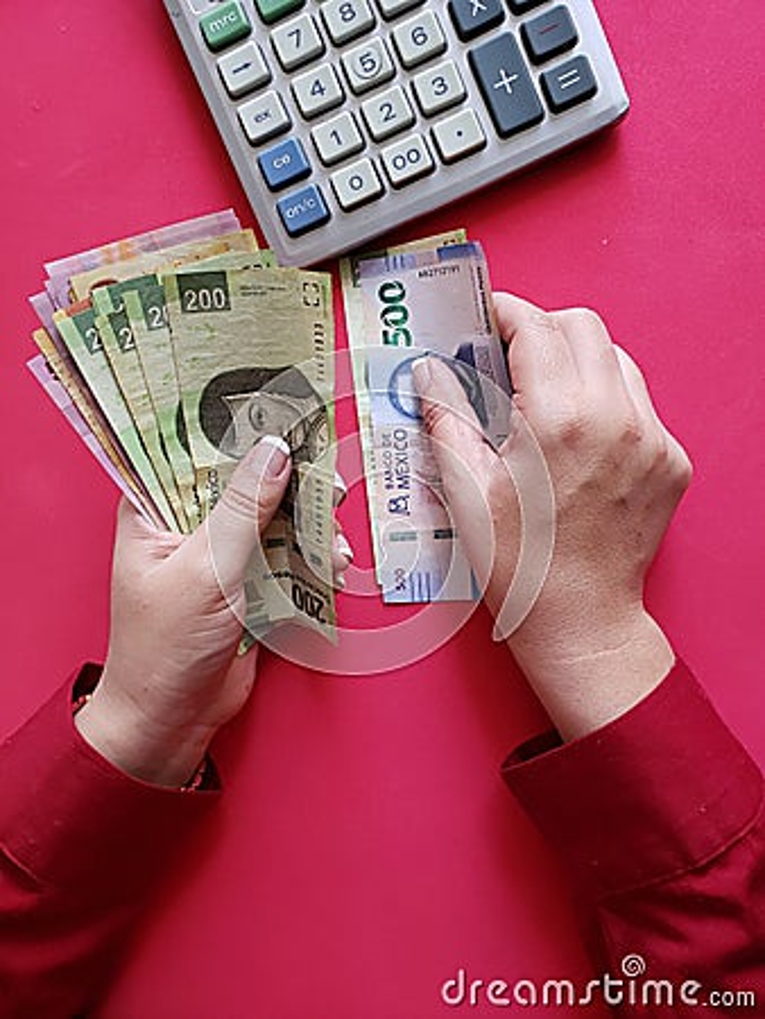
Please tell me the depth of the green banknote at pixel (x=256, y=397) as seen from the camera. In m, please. Looks like 0.790 metres.
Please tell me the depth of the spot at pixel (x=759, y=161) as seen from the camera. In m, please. Looks like 0.817 metres.
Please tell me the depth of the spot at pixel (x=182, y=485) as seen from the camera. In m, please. Looks like 0.790 metres.
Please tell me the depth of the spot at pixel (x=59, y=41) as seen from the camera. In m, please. Looks like 0.843 metres.
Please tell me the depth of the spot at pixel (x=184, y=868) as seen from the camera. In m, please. Looks like 0.813 metres.
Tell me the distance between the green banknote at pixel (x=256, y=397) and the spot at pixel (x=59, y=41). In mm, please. My estimate is 176 millimetres.
